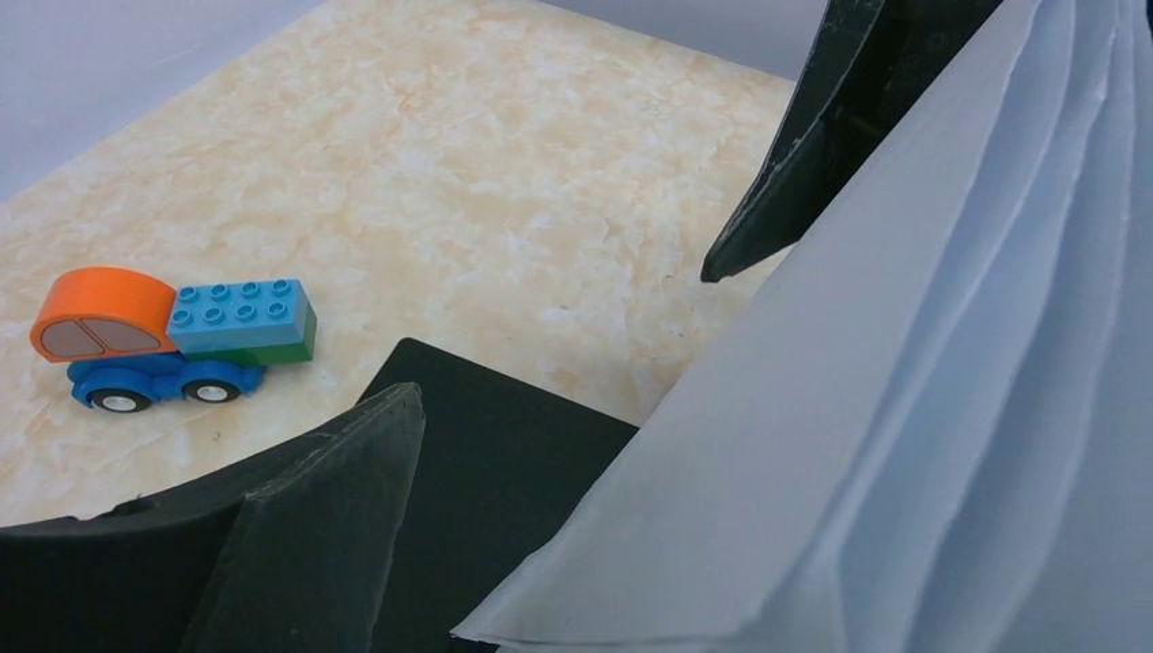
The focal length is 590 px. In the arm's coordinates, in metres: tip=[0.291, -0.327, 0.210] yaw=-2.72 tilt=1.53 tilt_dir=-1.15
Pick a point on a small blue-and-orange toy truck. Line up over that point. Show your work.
Small blue-and-orange toy truck: pixel (158, 343)
Spot straight below the gripper: (567, 594)
Offset right in the picture ~ -0.222 m
Offset up in the picture ~ 0.107 m
Picture right, in the arm's axes = (cos(yaw), sin(yaw)) = (cos(-2.72), sin(-2.72)) = (-0.912, -0.409)
Picture up, in the arm's axes = (-sin(yaw), cos(yaw)) = (0.409, -0.912)
Move = offset right * picture right + offset up * picture up = -0.222 * (-0.912, -0.409) + 0.107 * (0.409, -0.912) = (0.246, -0.007) m
Target = tip + move = (0.291, -0.327) + (0.246, -0.007) = (0.537, -0.334) m
Distance to move = sqrt(0.246**2 + (-0.007)**2) = 0.246 m
Lined up to begin with (within 0.02 m)? 0.246 >= 0.02, so no
